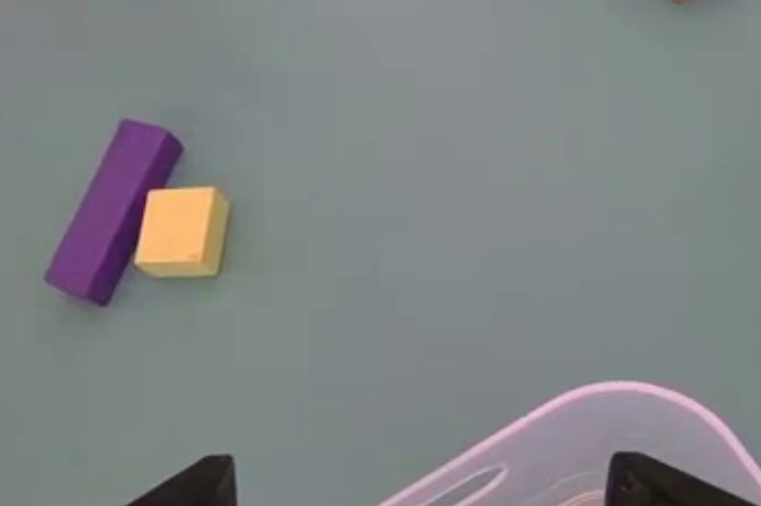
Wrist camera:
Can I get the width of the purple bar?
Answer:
around 1.0 inches
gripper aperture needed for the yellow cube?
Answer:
around 1.3 inches
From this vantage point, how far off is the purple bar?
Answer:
around 11.6 inches
